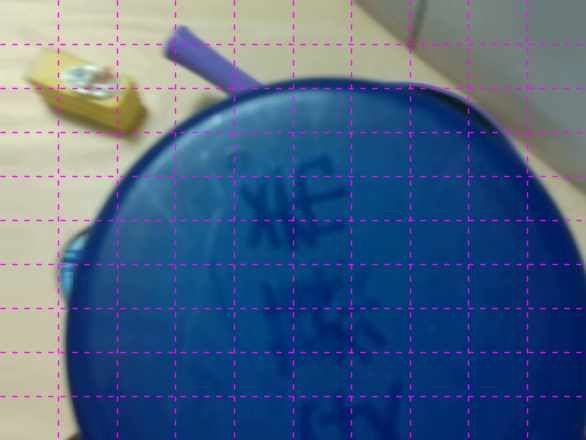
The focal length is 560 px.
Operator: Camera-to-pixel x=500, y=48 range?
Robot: In this image, the depth of pixel x=500, y=48 is roughly 367mm.
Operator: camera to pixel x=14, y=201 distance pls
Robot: The camera is separated from pixel x=14, y=201 by 359mm.
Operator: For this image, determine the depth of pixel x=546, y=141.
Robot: Seen from the camera, pixel x=546, y=141 lies at a depth of 371mm.
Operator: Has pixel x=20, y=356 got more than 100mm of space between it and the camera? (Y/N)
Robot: Y
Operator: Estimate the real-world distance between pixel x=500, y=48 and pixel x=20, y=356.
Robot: Taking depth into account, pixel x=500, y=48 and pixel x=20, y=356 are 352mm apart.
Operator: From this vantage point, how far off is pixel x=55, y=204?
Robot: Measured from the camera, pixel x=55, y=204 is 358mm away.
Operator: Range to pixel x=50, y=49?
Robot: Pixel x=50, y=49 appears at a camera distance of 400mm.
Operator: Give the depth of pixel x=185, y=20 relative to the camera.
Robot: Pixel x=185, y=20 sits 410mm from the camera.
